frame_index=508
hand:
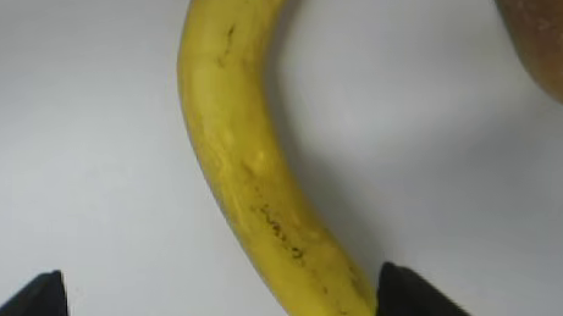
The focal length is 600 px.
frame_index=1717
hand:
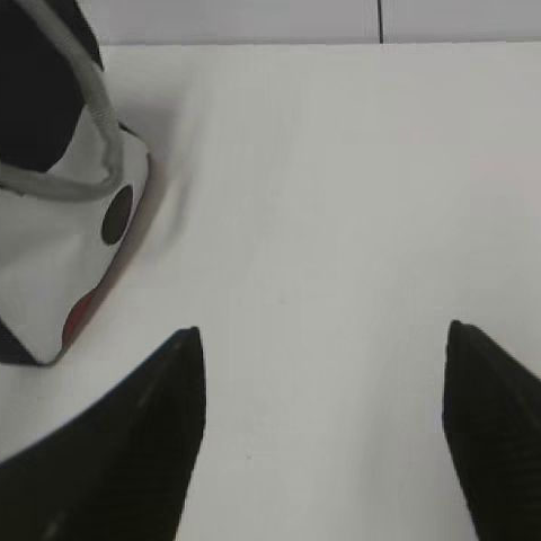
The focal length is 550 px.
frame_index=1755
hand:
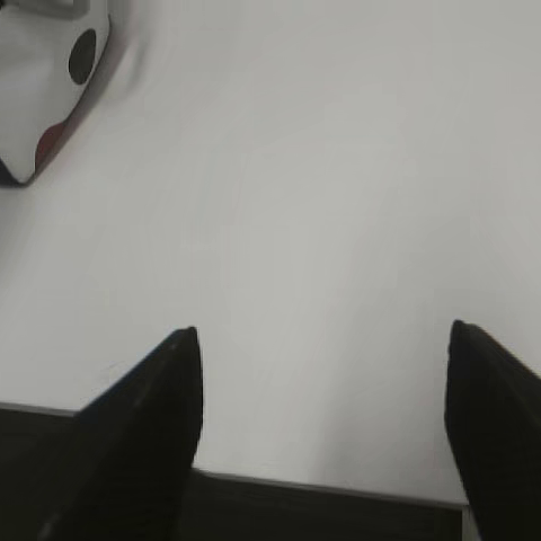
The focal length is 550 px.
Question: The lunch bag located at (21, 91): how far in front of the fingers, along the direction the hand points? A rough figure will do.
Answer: 13 in.

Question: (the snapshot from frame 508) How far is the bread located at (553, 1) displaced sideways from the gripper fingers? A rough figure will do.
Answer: Right 5 in.

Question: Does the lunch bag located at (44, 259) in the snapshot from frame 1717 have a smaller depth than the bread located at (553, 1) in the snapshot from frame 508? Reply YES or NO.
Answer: NO.

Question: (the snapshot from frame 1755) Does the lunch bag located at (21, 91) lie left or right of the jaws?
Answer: Left.

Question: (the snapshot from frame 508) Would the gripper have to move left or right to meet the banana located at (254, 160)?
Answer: Right.

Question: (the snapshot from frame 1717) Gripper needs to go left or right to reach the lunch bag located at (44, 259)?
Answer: Left.

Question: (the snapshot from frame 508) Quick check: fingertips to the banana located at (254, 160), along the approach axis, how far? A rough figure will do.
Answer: 5 in.

